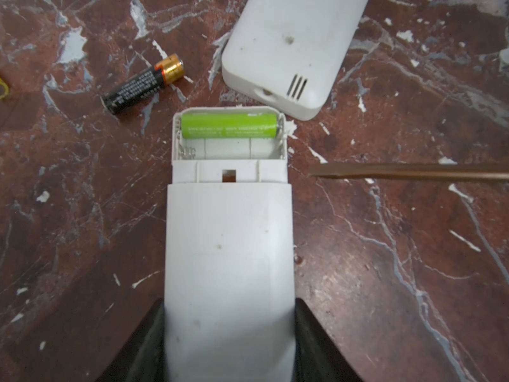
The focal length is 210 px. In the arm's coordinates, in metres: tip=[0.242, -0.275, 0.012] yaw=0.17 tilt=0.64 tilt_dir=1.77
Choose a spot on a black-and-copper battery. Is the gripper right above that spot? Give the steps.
Black-and-copper battery: at (154, 78)
Going straight down, the gripper lands at: (230, 314)
Offset right in the image ≈ -0.036 m
Offset up in the image ≈ 0.103 m
Image right, in the arm's axes = (cos(yaw), sin(yaw)) = (cos(0.17), sin(0.17)) = (0.986, 0.169)
Image up, in the arm's axes = (-sin(yaw), cos(yaw)) = (-0.169, 0.986)
Move = offset right × image right + offset up × image up = -0.036 × (0.986, 0.169) + 0.103 × (-0.169, 0.986) = (-0.053, 0.095) m
New position = tip + move = (0.242, -0.275) + (-0.053, 0.095) = (0.189, -0.180) m
Distance to move = √((-0.053)² + 0.095²) = 0.109 m
Lined up (within 0.02 m)? 0.109 ≥ 0.02, so no
